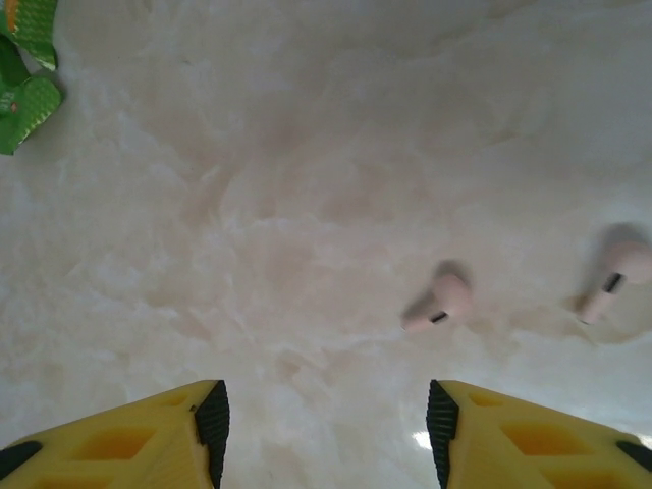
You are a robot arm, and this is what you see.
Q: To decrease the gap between the green wrapper @ column 31, row 99 and the pale pink-beige earbud @ column 628, row 260 by moving only the green wrapper @ column 31, row 99, do I sweep it right or left in the image? Format: JSON
A: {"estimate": "right"}
Q: If the screen darkens row by row starting at the top, which of the green wrapper @ column 31, row 99 or the pale pink-beige earbud @ column 628, row 260 goes dark first? Format: JSON
A: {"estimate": "the green wrapper"}
Q: If the picture were gradually cropped from its left side, which of the green wrapper @ column 31, row 99 or the pale pink-beige earbud @ column 628, row 260 would survive longer? Format: JSON
A: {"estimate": "the pale pink-beige earbud"}
Q: With only the camera's flash as light, would the pale pink-beige earbud @ column 628, row 260 receive more flash light than the green wrapper @ column 31, row 99? Format: JSON
A: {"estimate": "yes"}
